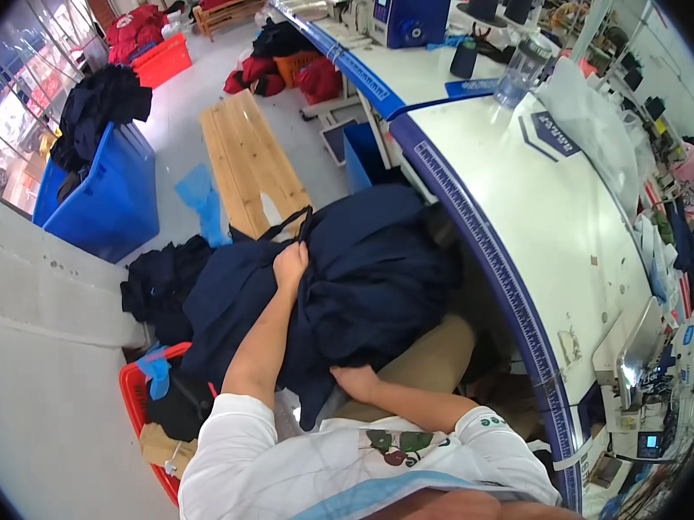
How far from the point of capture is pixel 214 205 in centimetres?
124.2

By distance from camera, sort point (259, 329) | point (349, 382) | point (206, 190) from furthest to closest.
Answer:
point (206, 190), point (349, 382), point (259, 329)

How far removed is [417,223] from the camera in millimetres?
457

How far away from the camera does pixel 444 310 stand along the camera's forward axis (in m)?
0.549

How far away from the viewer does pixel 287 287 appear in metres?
0.480

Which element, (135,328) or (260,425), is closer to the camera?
(260,425)

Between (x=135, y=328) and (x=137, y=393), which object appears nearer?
(x=137, y=393)

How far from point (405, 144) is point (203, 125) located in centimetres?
84.5

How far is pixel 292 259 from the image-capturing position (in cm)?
50.4

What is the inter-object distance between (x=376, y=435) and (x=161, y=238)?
4.639 feet

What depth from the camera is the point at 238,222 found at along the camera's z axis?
2.307 feet

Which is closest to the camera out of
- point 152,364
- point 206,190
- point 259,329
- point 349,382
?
point 259,329

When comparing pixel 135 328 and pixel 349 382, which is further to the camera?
pixel 135 328

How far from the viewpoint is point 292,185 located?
0.739 metres

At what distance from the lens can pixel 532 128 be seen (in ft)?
1.562

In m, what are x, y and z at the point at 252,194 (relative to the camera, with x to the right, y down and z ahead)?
(-0.278, -0.195, 0.733)

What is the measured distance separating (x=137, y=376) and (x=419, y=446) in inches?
43.86

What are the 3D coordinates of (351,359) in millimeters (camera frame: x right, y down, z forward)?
(9, 188, 477)

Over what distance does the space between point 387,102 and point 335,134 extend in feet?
2.963

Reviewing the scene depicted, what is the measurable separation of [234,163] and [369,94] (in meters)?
0.493

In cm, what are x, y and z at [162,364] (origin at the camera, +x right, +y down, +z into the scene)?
(-63.7, 36.8, 71.0)

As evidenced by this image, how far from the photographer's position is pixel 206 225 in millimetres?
1224

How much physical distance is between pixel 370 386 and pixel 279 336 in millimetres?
192
